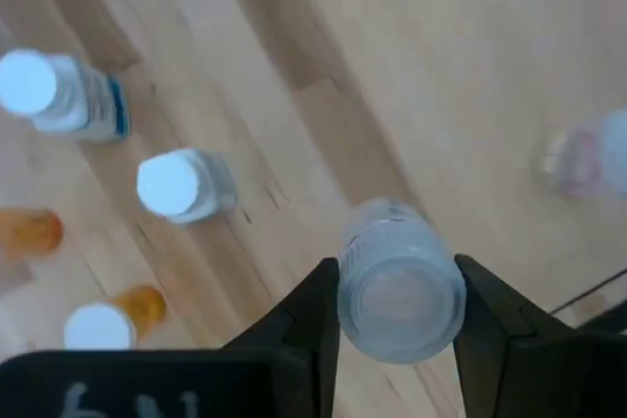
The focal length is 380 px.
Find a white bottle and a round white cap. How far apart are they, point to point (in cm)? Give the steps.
White bottle: at (49, 88), depth ≈ 22.9 cm
Round white cap: at (23, 76), depth ≈ 22.9 cm
Offset across the image ≈ 1.7 cm
Depth offset = 22.9 − 22.9 = 0.0 cm
Straight-line distance = √(offset across the image² + depth offset²) = √(1.7² + 0.0²) = 1.7 cm
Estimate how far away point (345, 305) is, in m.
0.088
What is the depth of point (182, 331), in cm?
32.7
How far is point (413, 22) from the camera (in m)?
0.174
